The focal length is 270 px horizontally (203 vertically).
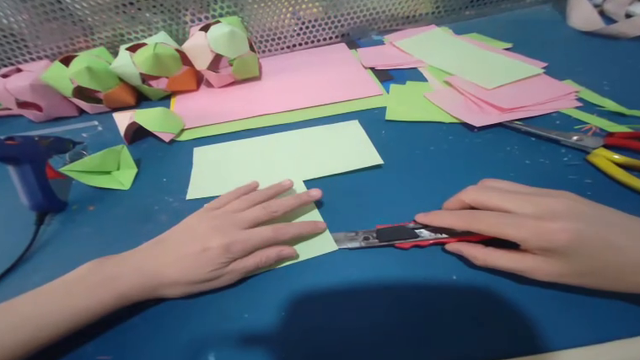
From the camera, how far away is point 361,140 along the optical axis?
1.012ft

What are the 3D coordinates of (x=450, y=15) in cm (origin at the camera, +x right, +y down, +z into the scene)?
(22.5, -37.7, 49.6)

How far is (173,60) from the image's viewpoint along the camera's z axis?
38.2 centimetres

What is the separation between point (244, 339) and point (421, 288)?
13.6cm

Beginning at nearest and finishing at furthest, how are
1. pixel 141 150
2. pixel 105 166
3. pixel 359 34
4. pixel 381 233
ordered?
pixel 381 233, pixel 105 166, pixel 141 150, pixel 359 34

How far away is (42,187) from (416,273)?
1.278 feet

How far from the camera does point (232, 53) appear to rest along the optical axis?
1.256 feet

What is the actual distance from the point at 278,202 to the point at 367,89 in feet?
0.899

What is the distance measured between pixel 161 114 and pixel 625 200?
1.603 feet

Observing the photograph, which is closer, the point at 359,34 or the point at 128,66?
the point at 128,66

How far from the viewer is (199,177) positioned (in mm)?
300

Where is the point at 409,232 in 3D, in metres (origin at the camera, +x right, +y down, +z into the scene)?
(0.072, 0.057, 0.213)

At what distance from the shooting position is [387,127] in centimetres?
32.8

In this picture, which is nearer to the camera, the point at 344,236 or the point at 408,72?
the point at 344,236

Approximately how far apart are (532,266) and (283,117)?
0.327 m

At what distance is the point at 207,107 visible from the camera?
15.69 inches

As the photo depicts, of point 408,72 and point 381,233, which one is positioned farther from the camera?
point 408,72

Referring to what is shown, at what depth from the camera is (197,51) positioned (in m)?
0.383

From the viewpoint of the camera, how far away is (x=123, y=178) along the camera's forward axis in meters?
0.315

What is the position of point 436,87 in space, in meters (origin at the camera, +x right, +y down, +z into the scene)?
(0.155, -0.161, 0.371)

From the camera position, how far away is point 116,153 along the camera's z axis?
0.315 metres

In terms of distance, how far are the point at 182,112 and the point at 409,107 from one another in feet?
1.044

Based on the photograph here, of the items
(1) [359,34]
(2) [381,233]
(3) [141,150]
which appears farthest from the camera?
(1) [359,34]
